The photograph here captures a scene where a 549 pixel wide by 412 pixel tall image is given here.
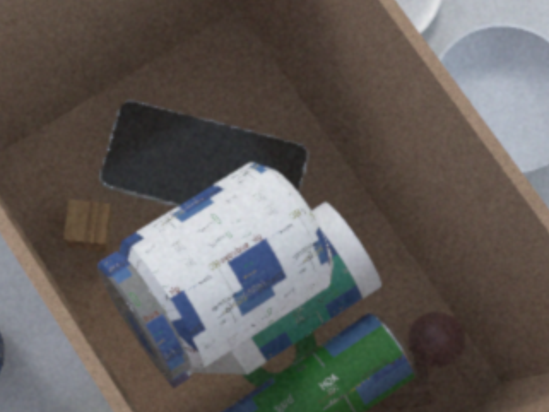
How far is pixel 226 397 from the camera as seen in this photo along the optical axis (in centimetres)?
69.5

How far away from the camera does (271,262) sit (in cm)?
50.5

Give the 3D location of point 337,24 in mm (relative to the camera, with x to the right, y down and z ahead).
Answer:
(40, -117, 618)

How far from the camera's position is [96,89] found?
0.736m

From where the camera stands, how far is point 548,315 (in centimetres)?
58.3

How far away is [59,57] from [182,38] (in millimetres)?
137

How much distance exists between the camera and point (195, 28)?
754 mm

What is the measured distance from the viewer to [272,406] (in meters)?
0.594

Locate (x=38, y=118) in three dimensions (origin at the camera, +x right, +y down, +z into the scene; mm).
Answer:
(-183, -68, 714)

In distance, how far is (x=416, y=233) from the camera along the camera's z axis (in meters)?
0.703

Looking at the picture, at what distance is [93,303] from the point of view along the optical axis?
0.702 m

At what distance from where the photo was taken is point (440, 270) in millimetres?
702

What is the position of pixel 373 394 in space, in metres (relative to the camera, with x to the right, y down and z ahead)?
(0.064, 0.122, 0.603)
